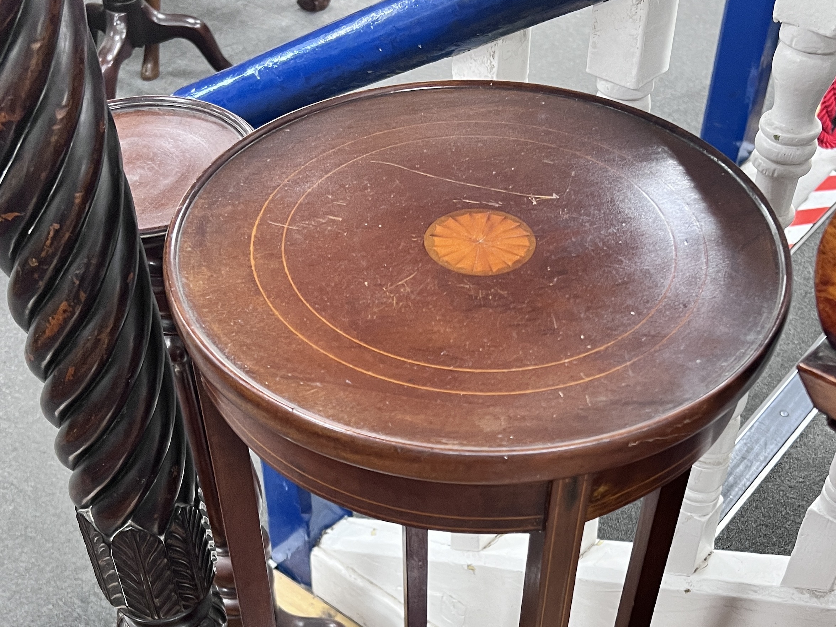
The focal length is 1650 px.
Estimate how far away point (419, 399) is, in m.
0.980
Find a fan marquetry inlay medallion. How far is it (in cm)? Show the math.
Position in the image: (479, 242)
Edge pixels: (425, 241), (536, 243)
Size in the image = sqrt((536 - 425)^2 + (243 - 241)^2) = 111 px
True size ≈ 7.2 cm
Depth = focal length * true size / size in the image = 1650 * 7.2 / 111 = 107.0 cm
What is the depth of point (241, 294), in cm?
103.8
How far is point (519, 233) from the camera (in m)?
1.080
